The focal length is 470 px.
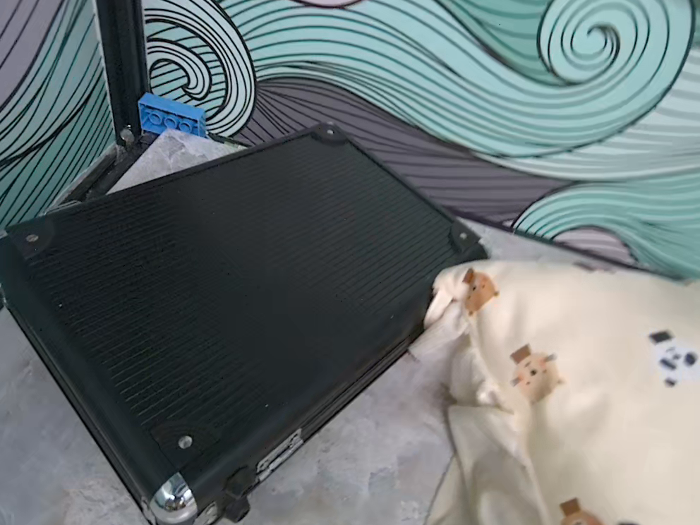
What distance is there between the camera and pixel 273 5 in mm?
450

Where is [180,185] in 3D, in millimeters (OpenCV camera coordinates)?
(-121, -52, 349)

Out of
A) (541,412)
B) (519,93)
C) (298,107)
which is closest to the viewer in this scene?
(541,412)

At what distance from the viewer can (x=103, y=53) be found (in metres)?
0.478

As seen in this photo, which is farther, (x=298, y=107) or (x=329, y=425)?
(x=298, y=107)

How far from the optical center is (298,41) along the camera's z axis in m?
0.466

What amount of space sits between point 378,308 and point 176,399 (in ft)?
0.427

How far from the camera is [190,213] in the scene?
33.3cm

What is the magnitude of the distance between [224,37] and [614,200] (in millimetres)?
441

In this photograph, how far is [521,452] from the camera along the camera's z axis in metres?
0.267

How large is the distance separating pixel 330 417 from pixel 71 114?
1.209ft

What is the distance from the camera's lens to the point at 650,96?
0.435 metres

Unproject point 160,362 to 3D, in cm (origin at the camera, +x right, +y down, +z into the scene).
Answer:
(-10.1, 5.0, 25.8)

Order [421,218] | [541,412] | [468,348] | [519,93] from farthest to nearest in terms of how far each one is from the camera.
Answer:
[519,93] → [421,218] → [468,348] → [541,412]

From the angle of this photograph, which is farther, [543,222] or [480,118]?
[543,222]

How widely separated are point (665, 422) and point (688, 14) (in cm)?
33.8

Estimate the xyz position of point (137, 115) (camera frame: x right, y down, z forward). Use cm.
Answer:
(-22.5, -14.6, 51.6)

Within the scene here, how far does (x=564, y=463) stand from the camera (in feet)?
0.808

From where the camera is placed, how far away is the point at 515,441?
27.1 centimetres

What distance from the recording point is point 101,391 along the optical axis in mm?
244

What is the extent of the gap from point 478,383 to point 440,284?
0.216 ft

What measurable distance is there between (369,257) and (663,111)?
13.06 inches

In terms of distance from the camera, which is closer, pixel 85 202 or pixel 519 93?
pixel 85 202
